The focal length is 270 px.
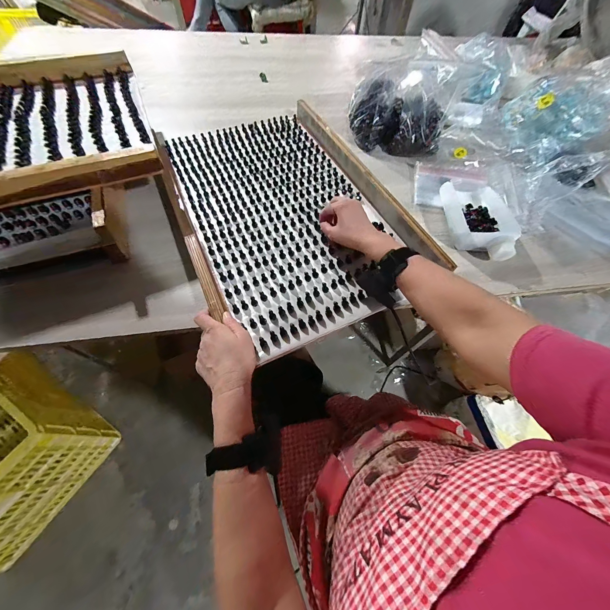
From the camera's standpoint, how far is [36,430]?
0.65 meters

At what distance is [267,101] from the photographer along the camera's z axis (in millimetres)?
719

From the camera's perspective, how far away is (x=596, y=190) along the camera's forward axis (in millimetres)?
609

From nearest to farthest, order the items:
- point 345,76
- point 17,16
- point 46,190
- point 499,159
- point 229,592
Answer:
point 229,592 < point 46,190 < point 499,159 < point 345,76 < point 17,16

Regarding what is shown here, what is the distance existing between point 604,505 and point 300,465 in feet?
1.32

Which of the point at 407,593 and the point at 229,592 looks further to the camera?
the point at 229,592

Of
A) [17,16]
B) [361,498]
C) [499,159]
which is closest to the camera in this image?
[361,498]

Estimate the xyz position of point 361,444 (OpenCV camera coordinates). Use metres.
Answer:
(0.091, 0.225, 0.429)

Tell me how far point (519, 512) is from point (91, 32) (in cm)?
155.6

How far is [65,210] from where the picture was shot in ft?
1.49

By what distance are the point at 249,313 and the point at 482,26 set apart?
2.04 m

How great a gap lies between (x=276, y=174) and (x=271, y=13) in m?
1.18

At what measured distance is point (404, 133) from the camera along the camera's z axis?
61.4cm

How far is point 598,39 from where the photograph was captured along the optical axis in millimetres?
907

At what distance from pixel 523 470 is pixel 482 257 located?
1.377ft

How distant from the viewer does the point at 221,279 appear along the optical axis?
0.47 metres

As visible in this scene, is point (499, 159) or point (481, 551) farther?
point (499, 159)

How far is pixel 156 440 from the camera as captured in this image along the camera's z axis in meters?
0.94

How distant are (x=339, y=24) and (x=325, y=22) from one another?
12.1 centimetres

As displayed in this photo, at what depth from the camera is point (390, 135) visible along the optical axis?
2.143ft

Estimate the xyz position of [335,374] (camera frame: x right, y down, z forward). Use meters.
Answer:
(0.128, 0.291, 1.118)

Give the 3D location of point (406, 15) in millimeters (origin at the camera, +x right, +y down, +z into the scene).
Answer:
(534, -1524, 1399)

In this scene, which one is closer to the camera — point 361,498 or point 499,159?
point 361,498
